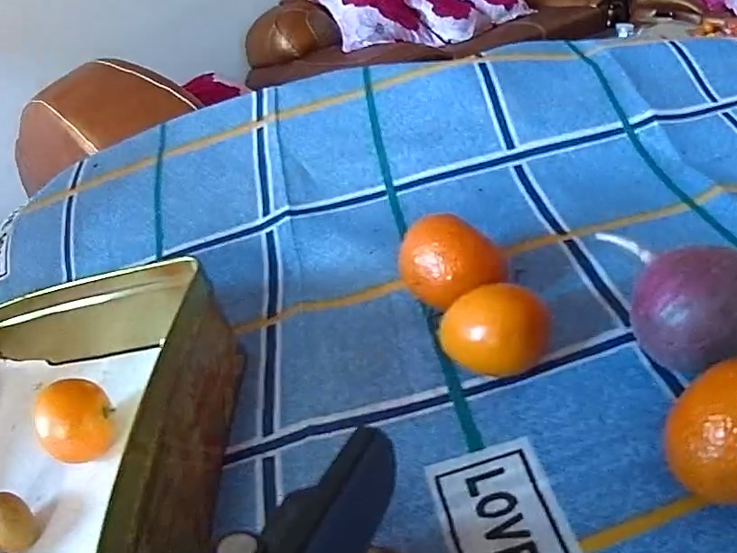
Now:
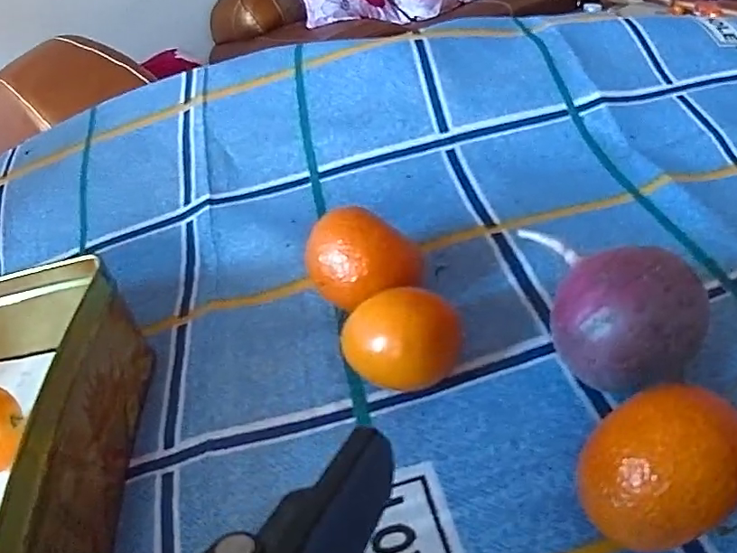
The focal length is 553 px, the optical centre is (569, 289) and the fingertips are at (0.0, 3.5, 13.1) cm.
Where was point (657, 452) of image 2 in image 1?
out of view
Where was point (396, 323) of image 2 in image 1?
[494, 315]
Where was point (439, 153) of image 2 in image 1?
[507, 168]
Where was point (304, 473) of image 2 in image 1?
[403, 454]
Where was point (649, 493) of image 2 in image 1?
[731, 445]
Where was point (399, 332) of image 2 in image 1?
[498, 322]
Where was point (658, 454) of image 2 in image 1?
out of view
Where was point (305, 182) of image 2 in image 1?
[382, 194]
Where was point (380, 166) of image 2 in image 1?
[453, 181]
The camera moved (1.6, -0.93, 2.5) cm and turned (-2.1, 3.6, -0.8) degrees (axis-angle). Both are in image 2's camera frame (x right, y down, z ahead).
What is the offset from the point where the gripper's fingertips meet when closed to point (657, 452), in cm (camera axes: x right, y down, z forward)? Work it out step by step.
Match in image 1: out of view, so can't triangulate
Depth by eye ≈ 12.4 cm
Right of the camera ≈ 2.1 cm
Down from the camera ≈ 3.8 cm
Offset = (right, down, depth) - fingertips = (2.1, 3.8, 12.4) - (0.0, 3.5, 13.1) = (2.1, 0.3, -0.7) cm
Between the fingers? maybe
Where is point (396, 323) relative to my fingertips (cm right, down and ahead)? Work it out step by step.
Match in image 1: (494, 315)
Lens distortion: too large to triangulate
Depth by eye ≈ 17.0 cm
Right of the camera ≈ -5.5 cm
Down from the camera ≈ 1.1 cm
Offset = (right, down, depth) - fingertips = (-5.5, 1.1, 17.0) - (0.0, 3.5, 13.1) = (-5.5, -2.4, 3.9) cm
Between the fingers? no
